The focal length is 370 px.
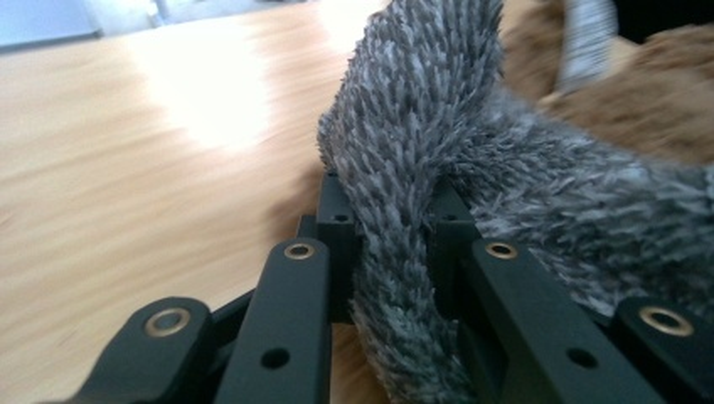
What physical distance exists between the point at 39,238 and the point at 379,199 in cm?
22.4

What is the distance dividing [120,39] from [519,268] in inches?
16.75

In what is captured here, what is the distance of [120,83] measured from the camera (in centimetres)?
30.9

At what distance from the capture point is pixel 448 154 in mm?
94

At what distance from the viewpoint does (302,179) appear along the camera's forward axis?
0.255m

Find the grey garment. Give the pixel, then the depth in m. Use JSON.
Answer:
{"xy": [396, 194], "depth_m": 0.086}

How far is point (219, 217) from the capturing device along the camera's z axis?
227mm

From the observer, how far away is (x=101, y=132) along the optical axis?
26.9cm

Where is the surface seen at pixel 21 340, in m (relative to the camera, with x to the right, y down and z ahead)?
(-0.160, 0.066, 0.173)

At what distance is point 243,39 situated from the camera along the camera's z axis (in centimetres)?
37.4

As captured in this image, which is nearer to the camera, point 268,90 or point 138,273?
point 138,273

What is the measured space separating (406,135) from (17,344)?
0.681 ft

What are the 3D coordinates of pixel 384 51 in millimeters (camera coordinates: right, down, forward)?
(8, -41, 100)

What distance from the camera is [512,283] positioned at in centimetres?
6.5

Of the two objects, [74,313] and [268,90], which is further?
[268,90]

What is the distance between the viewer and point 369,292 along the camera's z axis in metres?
0.081

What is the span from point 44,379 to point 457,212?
19.7 cm

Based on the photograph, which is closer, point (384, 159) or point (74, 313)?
point (384, 159)
